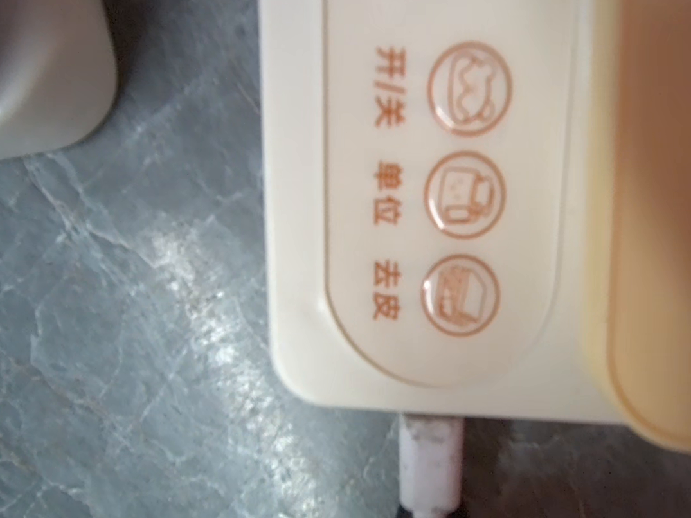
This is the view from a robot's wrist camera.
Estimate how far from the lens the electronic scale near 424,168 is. Somewhere near 0.066 m.
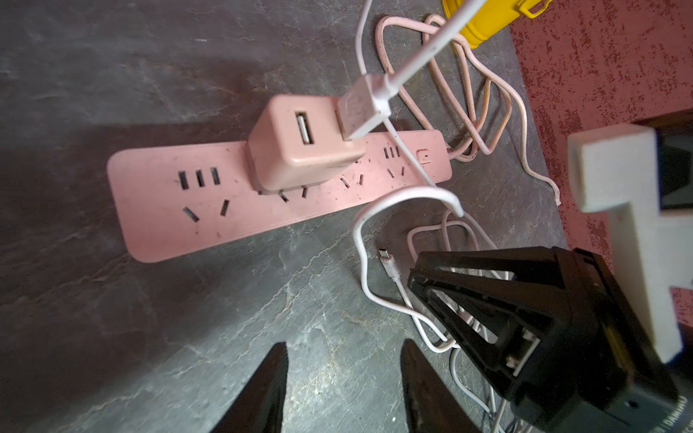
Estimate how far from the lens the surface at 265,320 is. Somewhere near 0.142 m.
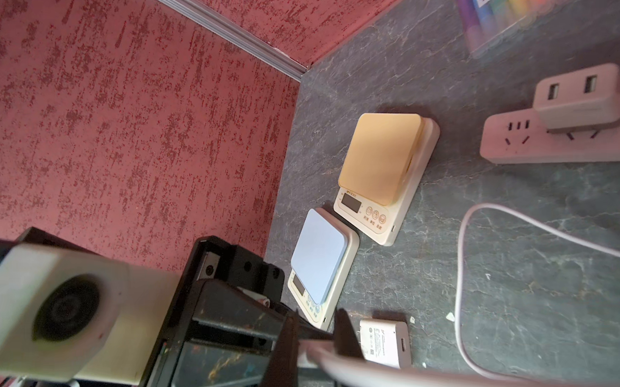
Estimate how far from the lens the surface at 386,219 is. Somewhere near 0.340 m.
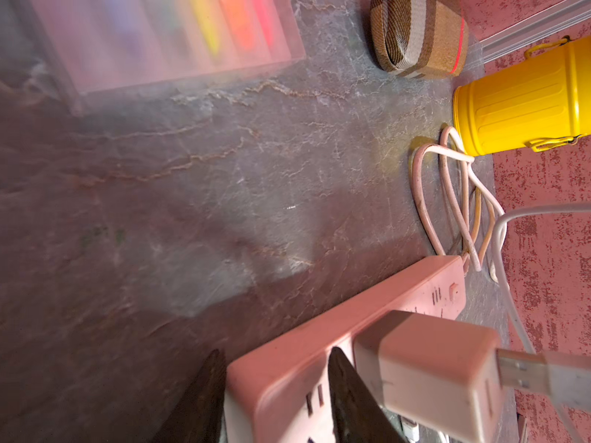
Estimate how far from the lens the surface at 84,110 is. Somewhere near 0.071 m.
